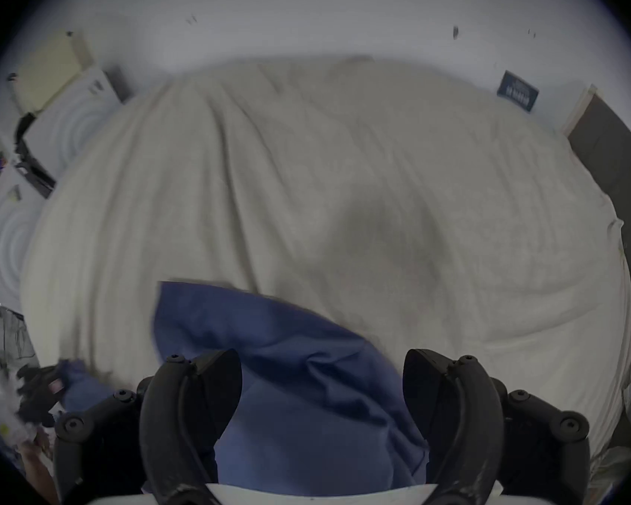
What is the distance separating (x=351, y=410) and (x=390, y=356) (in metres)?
0.055

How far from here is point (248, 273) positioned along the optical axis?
0.605ft

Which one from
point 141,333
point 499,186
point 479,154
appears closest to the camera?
point 141,333

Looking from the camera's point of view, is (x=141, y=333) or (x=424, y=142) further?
(x=424, y=142)

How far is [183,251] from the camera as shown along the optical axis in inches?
7.84

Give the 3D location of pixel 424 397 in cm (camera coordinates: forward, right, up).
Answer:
(7.2, 4.9, -6.5)

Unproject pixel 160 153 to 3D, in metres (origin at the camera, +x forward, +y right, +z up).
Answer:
(0.277, -0.268, 0.171)

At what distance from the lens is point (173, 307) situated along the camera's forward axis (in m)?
0.172

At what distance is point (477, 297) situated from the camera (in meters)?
0.163

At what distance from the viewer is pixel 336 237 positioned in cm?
19.5

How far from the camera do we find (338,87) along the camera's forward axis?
0.325m

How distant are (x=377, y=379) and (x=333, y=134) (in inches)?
11.16

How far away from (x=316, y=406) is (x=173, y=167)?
347 millimetres

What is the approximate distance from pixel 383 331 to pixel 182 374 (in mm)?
146

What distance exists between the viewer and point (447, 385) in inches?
2.34

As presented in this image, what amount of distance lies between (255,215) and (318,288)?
3.83 inches

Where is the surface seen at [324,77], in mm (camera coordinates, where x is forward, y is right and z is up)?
(352, 16, 371)

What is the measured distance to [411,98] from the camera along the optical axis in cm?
31.0

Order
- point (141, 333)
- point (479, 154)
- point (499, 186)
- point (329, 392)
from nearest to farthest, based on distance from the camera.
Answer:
point (329, 392), point (141, 333), point (499, 186), point (479, 154)

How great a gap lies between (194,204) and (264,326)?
166 millimetres

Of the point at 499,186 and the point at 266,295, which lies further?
the point at 499,186

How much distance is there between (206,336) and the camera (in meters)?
0.164

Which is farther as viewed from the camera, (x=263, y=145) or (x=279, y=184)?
(x=263, y=145)
